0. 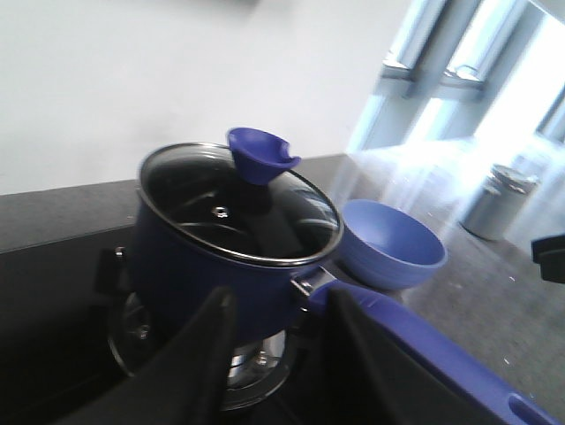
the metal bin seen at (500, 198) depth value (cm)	78.2
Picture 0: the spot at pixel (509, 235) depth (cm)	87.1
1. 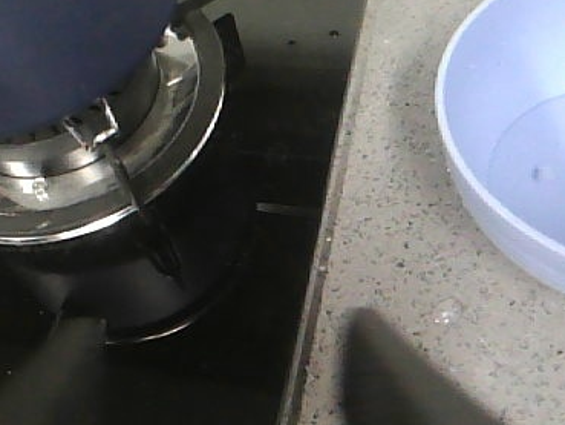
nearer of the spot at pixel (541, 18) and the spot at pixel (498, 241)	spot at pixel (498, 241)
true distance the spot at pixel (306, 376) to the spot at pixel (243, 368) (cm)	2.5
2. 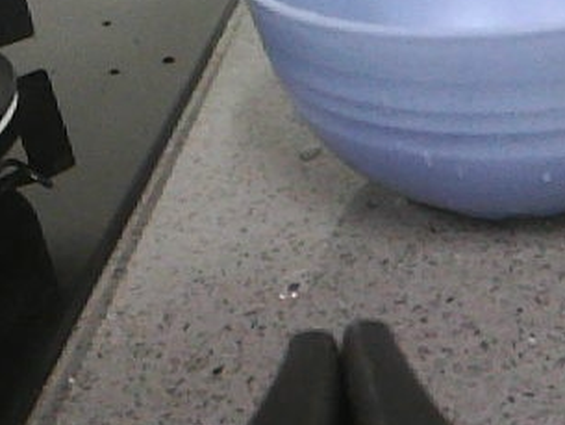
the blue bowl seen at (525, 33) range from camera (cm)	18.4
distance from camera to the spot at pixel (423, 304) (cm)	23.1
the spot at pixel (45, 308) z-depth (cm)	24.6
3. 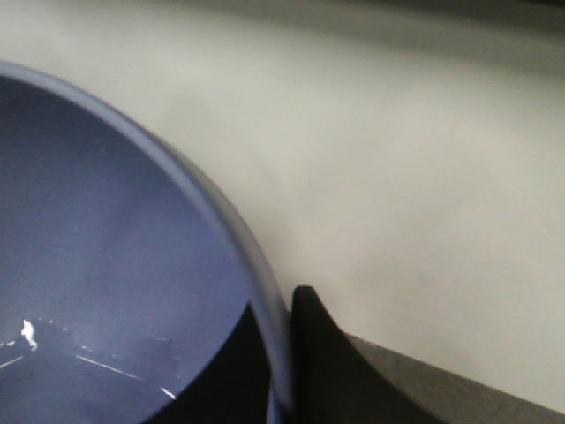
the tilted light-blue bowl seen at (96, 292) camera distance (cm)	15.8
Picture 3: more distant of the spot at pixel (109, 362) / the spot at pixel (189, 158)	spot at pixel (189, 158)
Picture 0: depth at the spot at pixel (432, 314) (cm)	55.8
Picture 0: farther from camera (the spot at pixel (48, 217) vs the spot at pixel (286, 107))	spot at pixel (286, 107)
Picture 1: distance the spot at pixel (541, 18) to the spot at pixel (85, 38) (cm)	18.8
